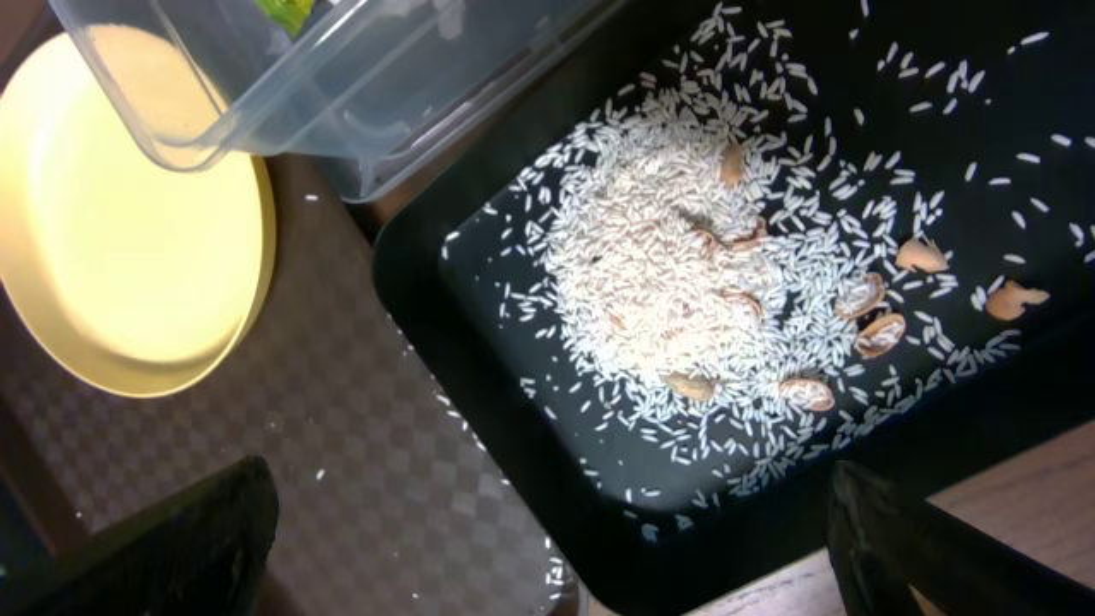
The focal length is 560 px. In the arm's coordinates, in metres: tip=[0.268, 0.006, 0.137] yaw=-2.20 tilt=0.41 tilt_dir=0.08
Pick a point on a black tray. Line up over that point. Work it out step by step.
Black tray: at (986, 418)
Spot straight below the gripper: (637, 349)
Error right in the picture ≈ 0.120 m
Error up in the picture ≈ -0.013 m
Picture right, in the arm's axes = (cos(yaw), sin(yaw)) = (cos(-2.20), sin(-2.20)) = (-0.589, -0.808)
Picture up, in the arm's axes = (-sin(yaw), cos(yaw)) = (0.808, -0.589)
Move = error right * picture right + error up * picture up = 0.120 * (-0.589, -0.808) + (-0.013) * (0.808, -0.589) = (-0.081, -0.089) m
Target = tip + move = (0.268, 0.006) + (-0.081, -0.089) = (0.187, -0.083) m
Length of the move = sqrt((-0.081)^2 + (-0.089)^2) = 0.120 m
Lined up already (within 0.02 m)? 0.120 >= 0.02, so no
